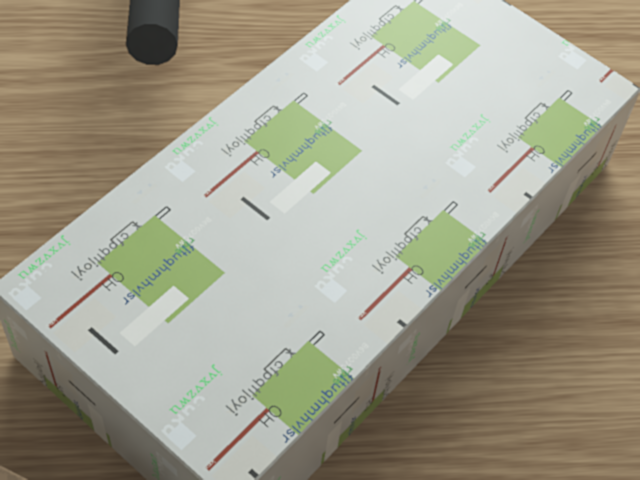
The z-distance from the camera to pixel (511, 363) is 494 mm.
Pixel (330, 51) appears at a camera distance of 508 mm.
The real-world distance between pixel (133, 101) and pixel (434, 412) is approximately 209 mm.
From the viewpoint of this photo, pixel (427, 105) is 495 mm away.
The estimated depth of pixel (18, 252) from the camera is 510 mm.
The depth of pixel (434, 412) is 480 mm.
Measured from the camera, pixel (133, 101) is 559 mm away.
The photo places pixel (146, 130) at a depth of 550 mm.
